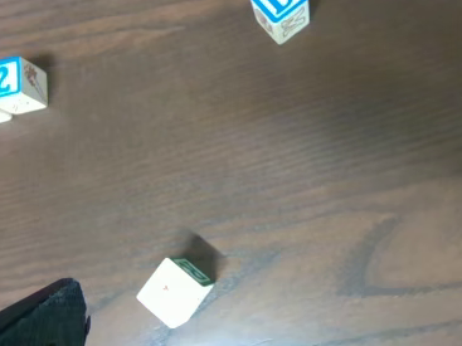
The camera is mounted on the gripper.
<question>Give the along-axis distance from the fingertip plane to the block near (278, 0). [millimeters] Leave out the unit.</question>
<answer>224</answer>
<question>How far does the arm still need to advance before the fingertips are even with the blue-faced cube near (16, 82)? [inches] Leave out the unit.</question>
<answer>8.2</answer>
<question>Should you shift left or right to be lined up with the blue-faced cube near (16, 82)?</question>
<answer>left</answer>
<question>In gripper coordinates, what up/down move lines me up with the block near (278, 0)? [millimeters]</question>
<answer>55 up</answer>
